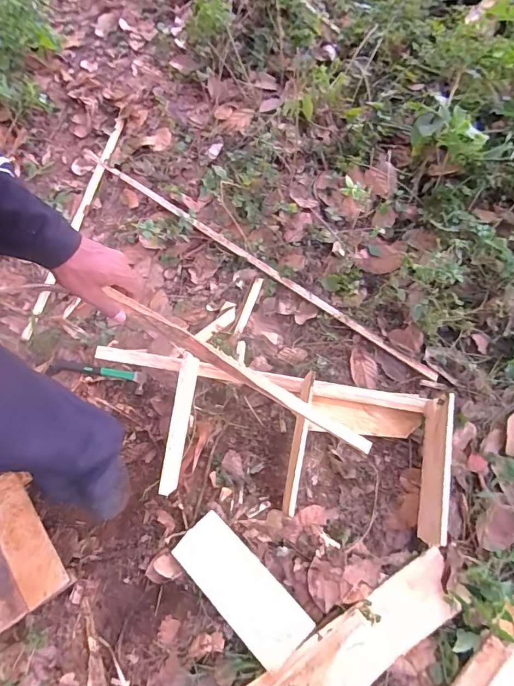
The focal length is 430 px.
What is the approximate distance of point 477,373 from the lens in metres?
1.03

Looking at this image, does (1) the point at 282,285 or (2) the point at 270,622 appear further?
(1) the point at 282,285

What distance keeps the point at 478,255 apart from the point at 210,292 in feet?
2.44

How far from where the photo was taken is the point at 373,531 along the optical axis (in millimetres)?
937

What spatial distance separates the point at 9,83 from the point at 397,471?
1667mm

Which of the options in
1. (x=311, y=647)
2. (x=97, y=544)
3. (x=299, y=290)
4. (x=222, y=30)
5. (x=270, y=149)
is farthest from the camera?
(x=222, y=30)

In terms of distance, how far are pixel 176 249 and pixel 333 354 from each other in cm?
54.3

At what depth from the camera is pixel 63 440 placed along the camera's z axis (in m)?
0.64

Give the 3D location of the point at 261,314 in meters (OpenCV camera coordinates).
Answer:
(0.011, -0.078, 1.160)

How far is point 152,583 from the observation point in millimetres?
917

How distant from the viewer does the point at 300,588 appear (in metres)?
0.90

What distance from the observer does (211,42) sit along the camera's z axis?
1.48 m

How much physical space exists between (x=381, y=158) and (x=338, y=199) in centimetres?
20.5

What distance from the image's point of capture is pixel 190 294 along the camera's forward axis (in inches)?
47.69

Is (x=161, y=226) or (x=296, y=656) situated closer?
(x=296, y=656)

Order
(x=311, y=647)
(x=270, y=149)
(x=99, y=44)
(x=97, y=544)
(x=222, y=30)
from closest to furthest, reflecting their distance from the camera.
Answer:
(x=311, y=647) < (x=97, y=544) < (x=270, y=149) < (x=222, y=30) < (x=99, y=44)

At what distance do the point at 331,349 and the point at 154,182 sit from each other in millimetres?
768

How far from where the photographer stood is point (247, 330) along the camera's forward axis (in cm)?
113.8

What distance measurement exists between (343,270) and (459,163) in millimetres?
460

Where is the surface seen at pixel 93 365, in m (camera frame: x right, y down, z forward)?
(-0.424, 0.059, 1.112)

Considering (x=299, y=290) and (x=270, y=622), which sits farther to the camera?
(x=299, y=290)

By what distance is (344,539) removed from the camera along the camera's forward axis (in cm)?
93.1

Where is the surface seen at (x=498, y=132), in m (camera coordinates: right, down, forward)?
(0.716, -0.625, 1.273)
